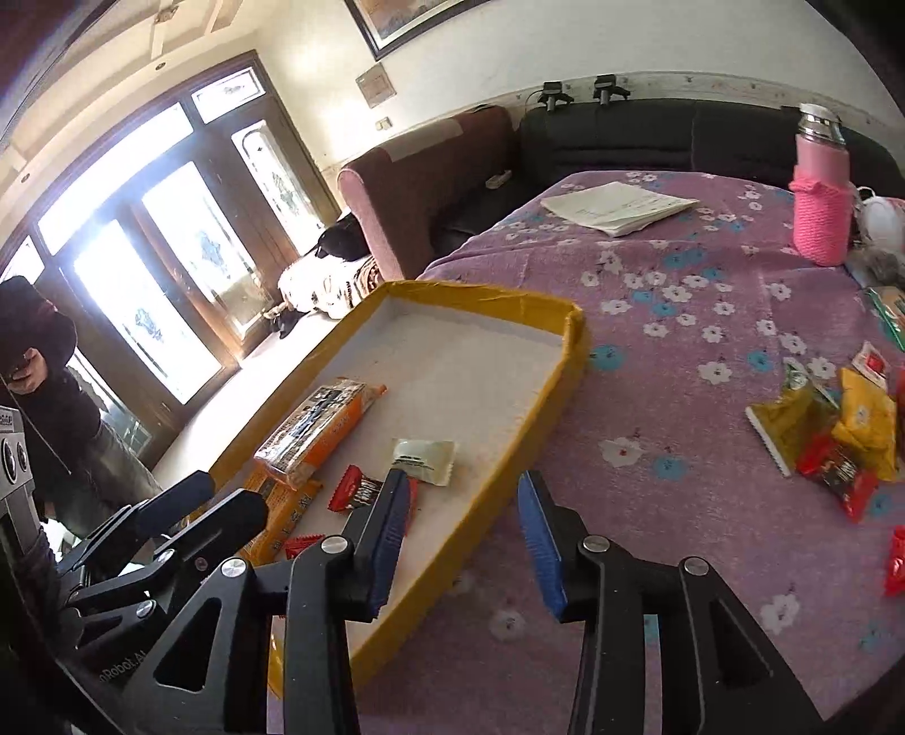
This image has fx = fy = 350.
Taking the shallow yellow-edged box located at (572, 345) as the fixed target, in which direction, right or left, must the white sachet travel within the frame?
right
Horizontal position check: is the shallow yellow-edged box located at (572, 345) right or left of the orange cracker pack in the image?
right
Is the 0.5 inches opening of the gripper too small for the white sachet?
Yes
